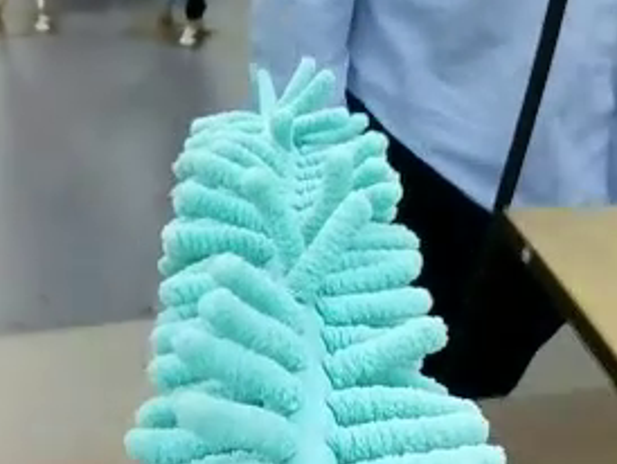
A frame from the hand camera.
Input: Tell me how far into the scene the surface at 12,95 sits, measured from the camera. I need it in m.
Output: 2.826 m.
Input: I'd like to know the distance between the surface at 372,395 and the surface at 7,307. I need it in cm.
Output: 192.1 cm.
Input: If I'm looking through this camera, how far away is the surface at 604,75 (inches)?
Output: 26.9 in.
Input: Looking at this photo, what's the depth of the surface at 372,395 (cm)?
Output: 13.0 cm.
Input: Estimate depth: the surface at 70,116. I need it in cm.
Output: 273.2 cm.
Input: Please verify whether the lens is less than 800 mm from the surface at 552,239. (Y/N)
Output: Y.
